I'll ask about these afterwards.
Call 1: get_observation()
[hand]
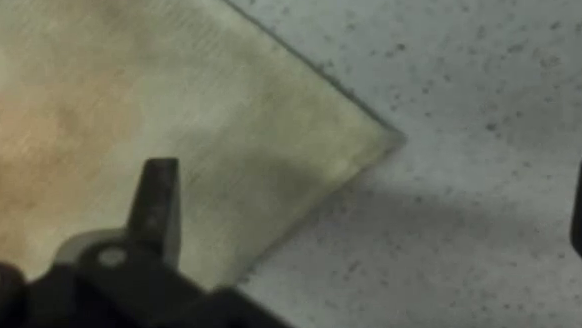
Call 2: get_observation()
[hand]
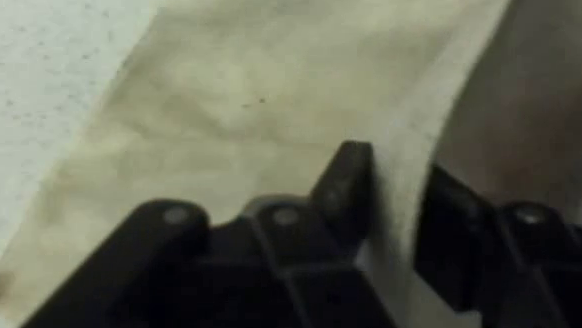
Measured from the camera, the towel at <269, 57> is 25.2 cm away.
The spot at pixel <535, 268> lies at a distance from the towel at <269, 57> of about 15.8 cm.
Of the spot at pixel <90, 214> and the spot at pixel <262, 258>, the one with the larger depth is the spot at pixel <90, 214>.
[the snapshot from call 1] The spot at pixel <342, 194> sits 20.2 cm from the camera.
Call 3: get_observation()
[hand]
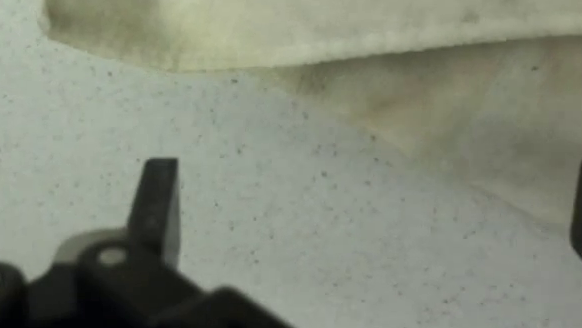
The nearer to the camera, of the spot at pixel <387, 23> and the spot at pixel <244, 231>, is the spot at pixel <387, 23>.
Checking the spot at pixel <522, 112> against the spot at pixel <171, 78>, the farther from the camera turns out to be the spot at pixel <171, 78>.
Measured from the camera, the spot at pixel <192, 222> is 33.9 cm away.
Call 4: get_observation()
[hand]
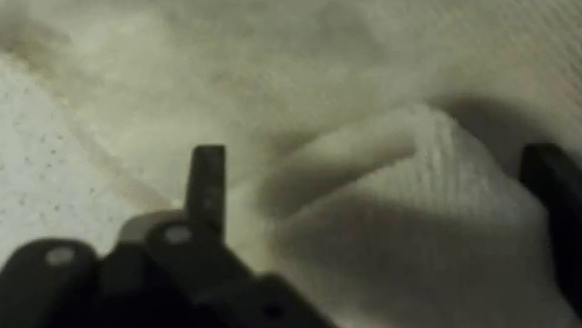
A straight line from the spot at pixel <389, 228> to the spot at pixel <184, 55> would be 7.0 cm long.
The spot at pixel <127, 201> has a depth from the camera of 23.7 cm.
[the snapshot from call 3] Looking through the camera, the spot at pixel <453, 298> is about 31.4 cm away.
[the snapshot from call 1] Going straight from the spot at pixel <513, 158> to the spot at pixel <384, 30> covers 5.1 cm.
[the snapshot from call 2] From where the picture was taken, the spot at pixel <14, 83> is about 28.5 cm away.
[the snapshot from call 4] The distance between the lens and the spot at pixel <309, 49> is 18.0 cm.
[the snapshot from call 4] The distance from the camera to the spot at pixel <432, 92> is 17.7 cm.
